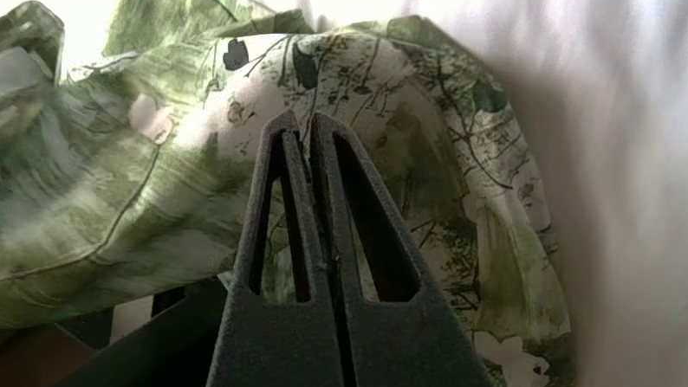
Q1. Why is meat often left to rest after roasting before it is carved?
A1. Resting helps the meat keep more of its juices when it is cut.

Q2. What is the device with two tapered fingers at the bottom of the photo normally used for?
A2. It is used for grasping and picking up objects.

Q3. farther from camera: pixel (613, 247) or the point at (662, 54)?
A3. pixel (613, 247)

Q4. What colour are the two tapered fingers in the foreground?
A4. Dark grey or black

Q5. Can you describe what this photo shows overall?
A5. A two-fingered gripper points at a crumpled piece of fabric with a plant-like print. The fabric rests against a pale, softly lit background. Some dark shapes are partly visible at the lower left.

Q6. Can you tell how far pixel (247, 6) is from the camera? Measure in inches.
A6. ~13.3 in

